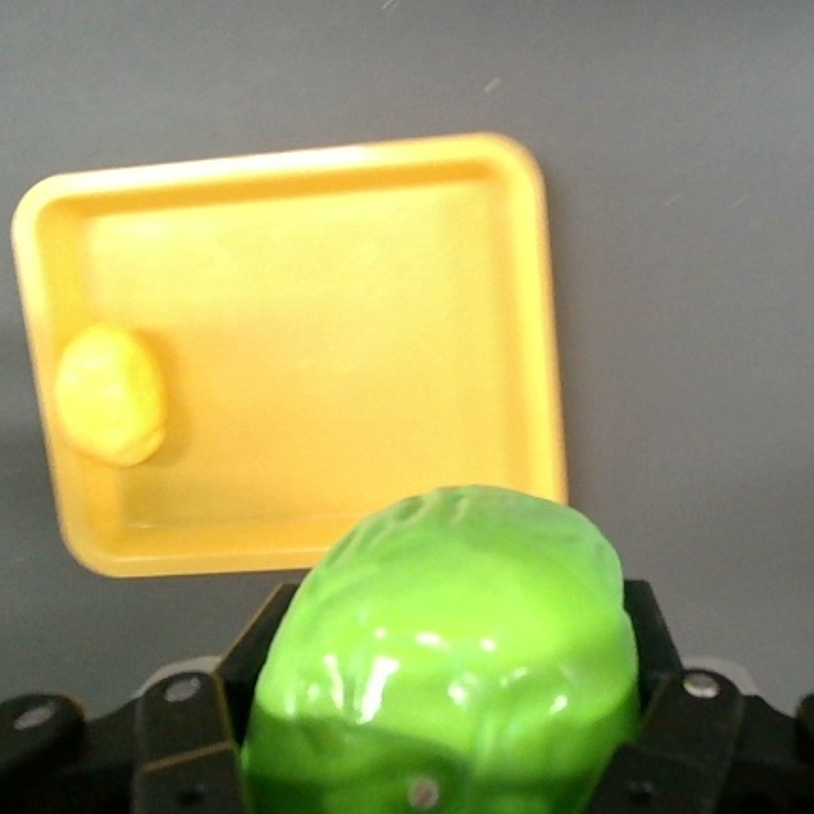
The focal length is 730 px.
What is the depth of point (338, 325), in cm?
48.3
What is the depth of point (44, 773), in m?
0.10
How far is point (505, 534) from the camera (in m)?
0.13
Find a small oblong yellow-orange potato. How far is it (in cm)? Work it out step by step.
Location: (108, 377)
Opposite edges: (111, 325), (111, 464)
Size in the image = 464 − 325 = 139 px
Physical size ≈ 8.8 cm
Distance = focal length × physical size / size in the image = 730 × 8.8 / 139 = 46.2 cm
